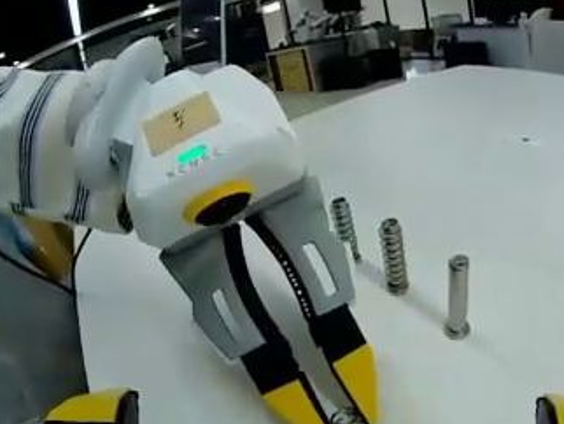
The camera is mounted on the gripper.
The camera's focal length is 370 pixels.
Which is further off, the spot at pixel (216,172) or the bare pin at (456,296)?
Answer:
the bare pin at (456,296)
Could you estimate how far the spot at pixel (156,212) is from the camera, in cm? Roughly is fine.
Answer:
approx. 12cm
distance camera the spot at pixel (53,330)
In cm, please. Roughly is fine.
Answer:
approx. 32cm
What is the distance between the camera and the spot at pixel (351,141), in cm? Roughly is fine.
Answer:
approx. 59cm
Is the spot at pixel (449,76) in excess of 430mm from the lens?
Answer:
yes
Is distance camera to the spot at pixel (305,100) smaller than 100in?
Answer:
no
